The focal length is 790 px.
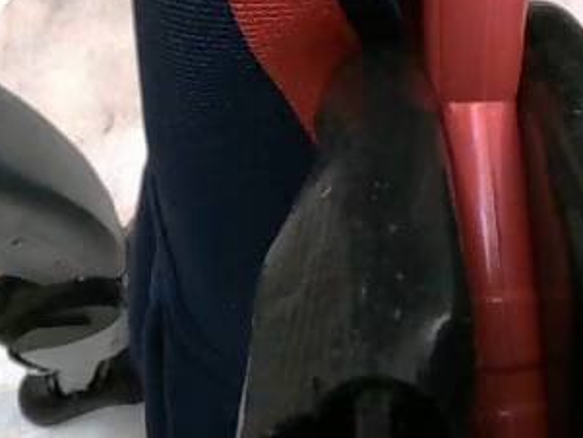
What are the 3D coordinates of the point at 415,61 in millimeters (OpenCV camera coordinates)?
(13, -16, 80)

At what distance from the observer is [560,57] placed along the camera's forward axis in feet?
0.240

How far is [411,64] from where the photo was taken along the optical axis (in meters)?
0.079

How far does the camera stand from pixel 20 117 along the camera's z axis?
0.378 metres

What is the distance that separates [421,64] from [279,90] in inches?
0.80

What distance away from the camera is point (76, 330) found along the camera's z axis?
0.531m

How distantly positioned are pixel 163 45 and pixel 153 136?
19 millimetres

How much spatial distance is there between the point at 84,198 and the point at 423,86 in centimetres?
37.7

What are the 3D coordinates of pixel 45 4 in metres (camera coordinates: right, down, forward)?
(-0.325, -0.286, 1.064)

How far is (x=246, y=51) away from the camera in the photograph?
89mm

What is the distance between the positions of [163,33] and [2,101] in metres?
0.300

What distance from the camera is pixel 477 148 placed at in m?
0.071

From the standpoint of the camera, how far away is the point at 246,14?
0.085 meters

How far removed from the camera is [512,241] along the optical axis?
0.228ft

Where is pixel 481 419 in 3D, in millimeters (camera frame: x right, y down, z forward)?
(17, 17, 69)

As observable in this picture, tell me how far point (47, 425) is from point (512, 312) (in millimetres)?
832

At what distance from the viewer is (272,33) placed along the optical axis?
8.7 centimetres
